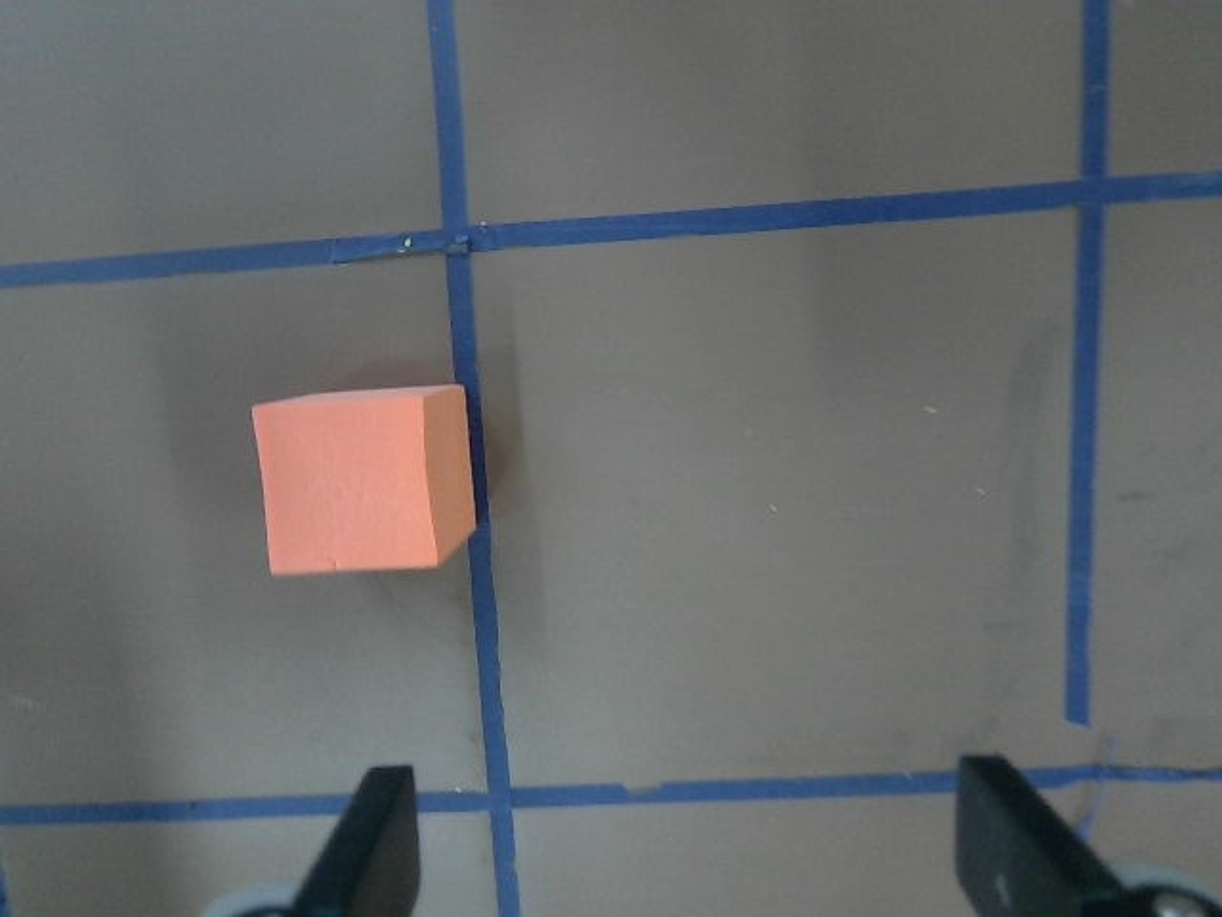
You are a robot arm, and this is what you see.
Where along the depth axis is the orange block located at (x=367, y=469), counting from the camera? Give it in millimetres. 302
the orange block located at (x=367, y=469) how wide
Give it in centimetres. 7.6
